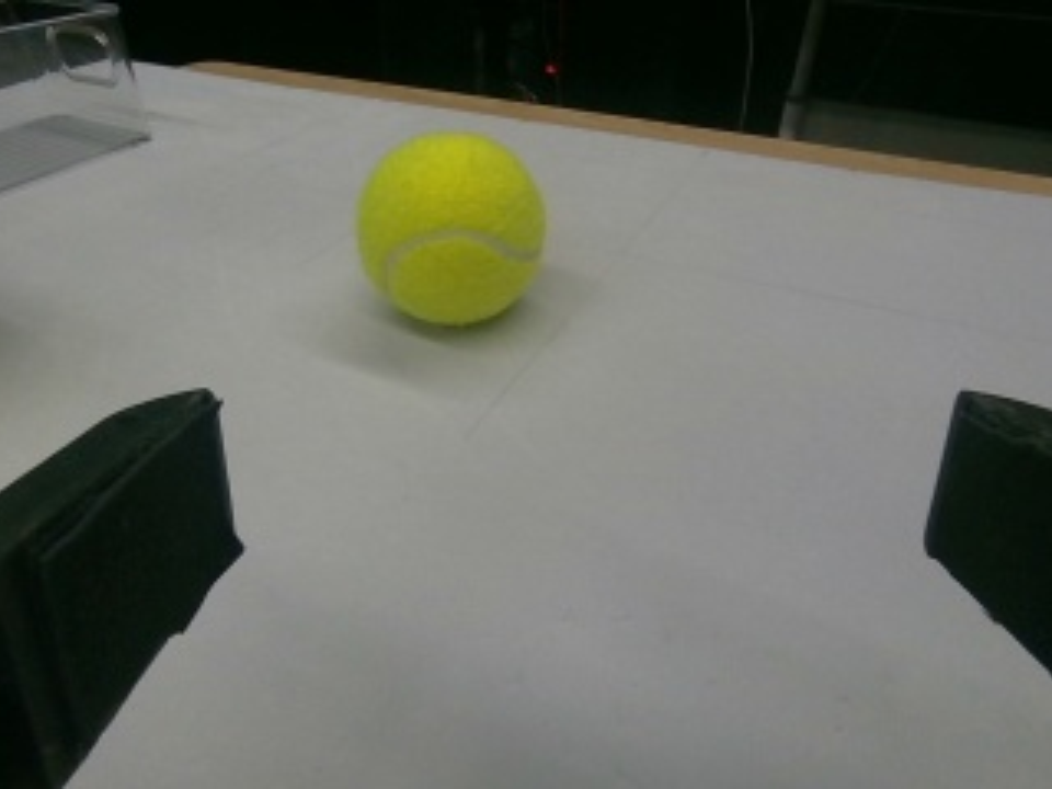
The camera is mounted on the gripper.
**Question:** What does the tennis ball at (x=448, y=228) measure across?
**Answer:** 0.061 meters.

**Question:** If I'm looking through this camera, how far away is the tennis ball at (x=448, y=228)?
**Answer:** 0.223 meters.

